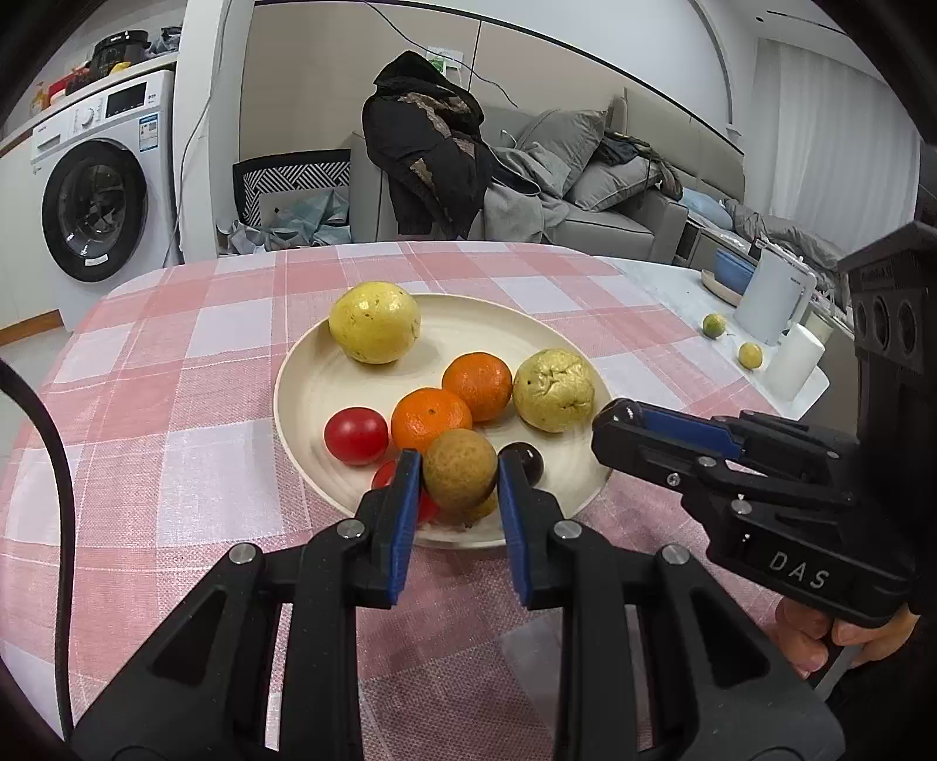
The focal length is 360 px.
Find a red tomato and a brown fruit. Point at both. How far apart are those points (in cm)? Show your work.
Red tomato: at (356, 432), depth: about 15.7 cm
Brown fruit: at (460, 463), depth: about 11.2 cm
Difference in the image plane: about 4.7 cm
Depth difference = 15.7 - 11.2 = 4.5 cm
Total distance = sqrt(difference in the image plane^2 + depth difference^2) = sqrt(4.7^2 + 4.5^2) = 6.5 cm
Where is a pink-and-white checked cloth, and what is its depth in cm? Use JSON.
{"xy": [157, 394], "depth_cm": 17.8}
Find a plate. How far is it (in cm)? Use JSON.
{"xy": [317, 381], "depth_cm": 20.5}
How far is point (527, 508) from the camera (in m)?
0.09
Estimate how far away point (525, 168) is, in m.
1.05
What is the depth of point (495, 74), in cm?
125.0
